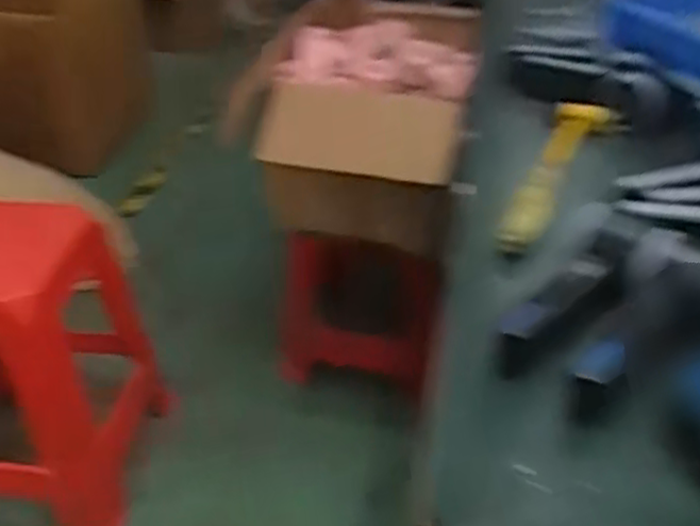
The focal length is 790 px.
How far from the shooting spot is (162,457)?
1.452m

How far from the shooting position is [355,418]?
148.2 centimetres

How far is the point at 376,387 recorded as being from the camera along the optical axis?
1.463 metres

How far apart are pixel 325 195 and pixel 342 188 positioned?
0.048 metres

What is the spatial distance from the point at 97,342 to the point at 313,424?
0.459 metres

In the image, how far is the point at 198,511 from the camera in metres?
1.408

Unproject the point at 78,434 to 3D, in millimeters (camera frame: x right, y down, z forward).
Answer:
(-436, 275, 1246)

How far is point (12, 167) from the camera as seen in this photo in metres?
1.723

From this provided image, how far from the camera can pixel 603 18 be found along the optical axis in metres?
0.915

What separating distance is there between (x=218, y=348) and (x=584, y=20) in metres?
0.893

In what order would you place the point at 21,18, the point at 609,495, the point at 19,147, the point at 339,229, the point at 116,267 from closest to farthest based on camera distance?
the point at 609,495 → the point at 339,229 → the point at 116,267 → the point at 21,18 → the point at 19,147

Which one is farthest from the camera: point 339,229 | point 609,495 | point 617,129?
point 339,229

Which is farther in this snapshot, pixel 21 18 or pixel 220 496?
pixel 21 18

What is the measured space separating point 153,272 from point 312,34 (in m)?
0.660

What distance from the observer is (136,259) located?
5.484ft

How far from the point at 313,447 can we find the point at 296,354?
18.1 centimetres

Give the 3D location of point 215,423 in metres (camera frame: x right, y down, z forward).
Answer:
(-0.258, 0.307, 1.498)

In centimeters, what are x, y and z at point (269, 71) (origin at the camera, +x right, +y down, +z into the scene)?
(-13.2, -31.2, 129.5)

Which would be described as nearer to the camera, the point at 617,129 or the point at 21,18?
the point at 617,129

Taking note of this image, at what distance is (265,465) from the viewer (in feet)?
4.810

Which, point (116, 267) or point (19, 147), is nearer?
point (116, 267)

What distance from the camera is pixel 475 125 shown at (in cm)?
100.0

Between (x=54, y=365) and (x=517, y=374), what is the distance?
86.7cm
